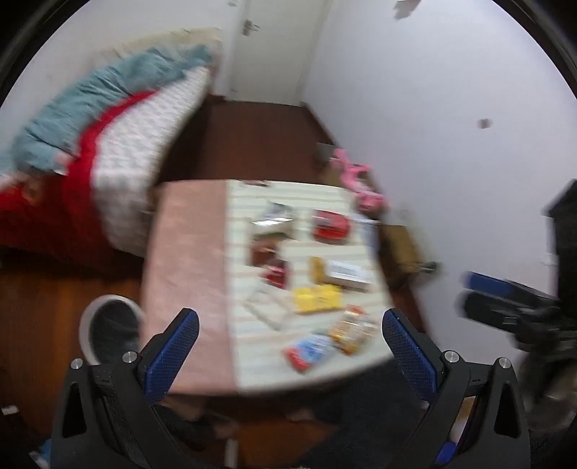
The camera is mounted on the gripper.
Okay, how far behind the point at (196, 412) does the point at (422, 195) sit? Give it in centimeters. Just the number.
60.8
Which is nearest the camera out of the point at (435, 106) and the point at (403, 287)?
point at (435, 106)
Give me the range from the camera to the point at (158, 269). Give it in centimeters. Just the number.
44.6
is the point at (234, 426) closer than 100 cm to the camera
Yes
